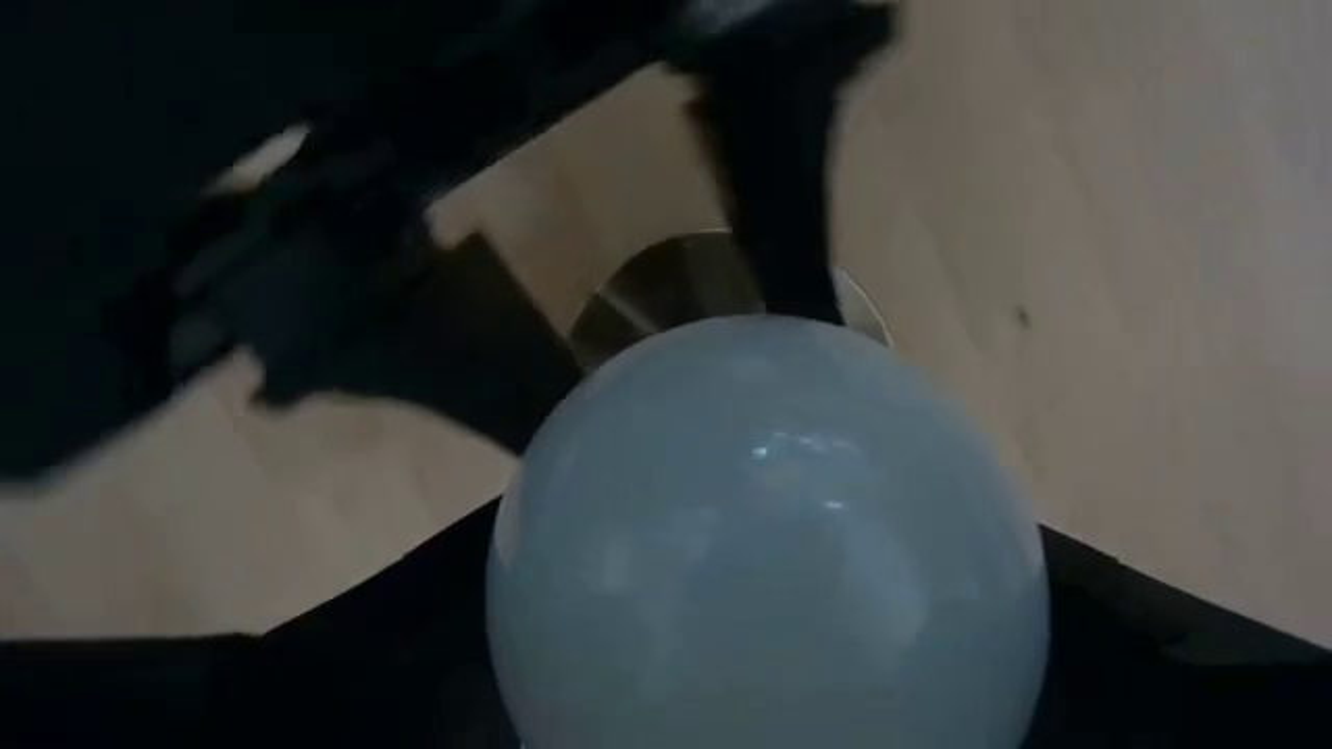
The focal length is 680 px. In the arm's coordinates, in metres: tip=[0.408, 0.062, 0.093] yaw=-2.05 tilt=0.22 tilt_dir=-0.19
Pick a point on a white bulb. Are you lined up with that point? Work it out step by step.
White bulb: pixel (764, 591)
Going straight down, the gripper lands at: (737, 493)
Offset right in the picture ≈ 0.000 m
Offset up in the picture ≈ 0.006 m (measured parallel to the ground, though from here the point appears below the landing spot)
Picture right, in the arm's axes = (cos(yaw), sin(yaw)) = (cos(-2.05), sin(-2.05)) = (-0.461, -0.887)
Picture up, in the arm's axes = (-sin(yaw), cos(yaw)) = (0.887, -0.461)
Move = offset right × picture right + offset up × picture up = 0.000 × (-0.461, -0.887) + 0.006 × (0.887, -0.461) = (0.005, -0.003) m
Goal = tip + move = (0.408, 0.062) + (0.005, -0.003) = (0.413, 0.059) m
Distance to move = √(0.005² + (-0.003)²) = 0.006 m
Lined up (within 0.02 m)? 0.006 < 0.02, so yes
